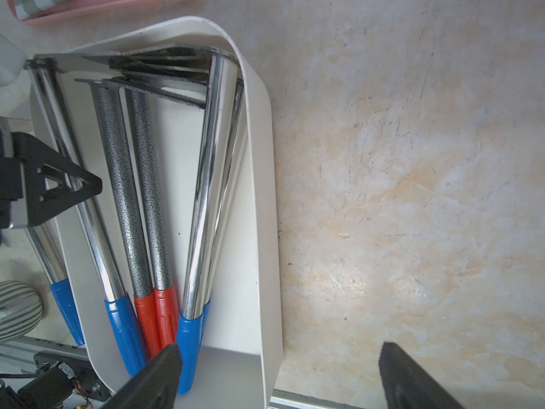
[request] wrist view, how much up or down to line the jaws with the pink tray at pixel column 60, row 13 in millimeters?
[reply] Jog 171mm up.
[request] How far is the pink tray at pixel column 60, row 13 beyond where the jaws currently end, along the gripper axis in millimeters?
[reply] Looks like 298mm.
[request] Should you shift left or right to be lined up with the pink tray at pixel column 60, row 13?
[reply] Left.
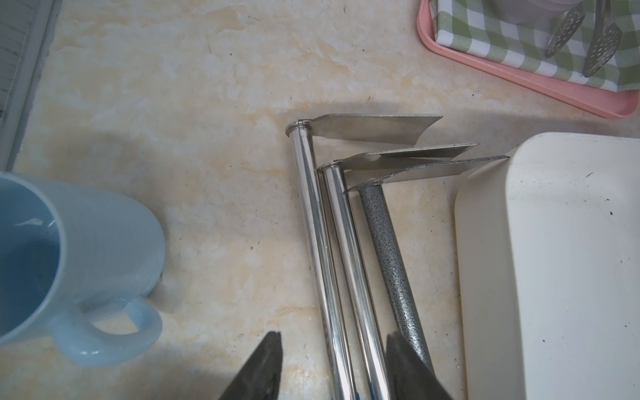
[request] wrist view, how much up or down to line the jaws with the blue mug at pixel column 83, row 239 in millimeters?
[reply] Jog 14mm up.
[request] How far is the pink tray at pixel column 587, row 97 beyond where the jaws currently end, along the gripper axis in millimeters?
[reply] Looks like 246mm.
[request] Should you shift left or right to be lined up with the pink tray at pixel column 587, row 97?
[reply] Right.
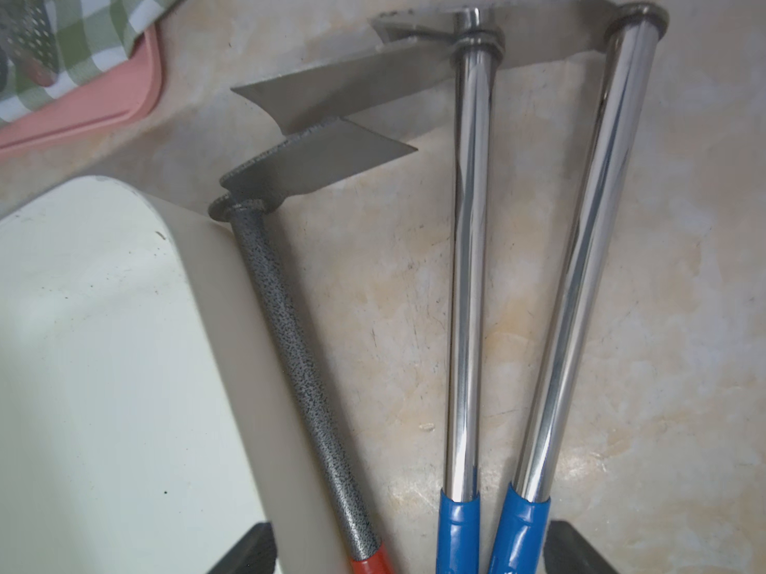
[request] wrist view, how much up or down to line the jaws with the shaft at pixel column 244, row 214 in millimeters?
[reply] Jog 49mm up.
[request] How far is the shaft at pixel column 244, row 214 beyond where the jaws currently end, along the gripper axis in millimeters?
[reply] Looks like 155mm.
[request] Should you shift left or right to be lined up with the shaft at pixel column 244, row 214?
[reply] Left.
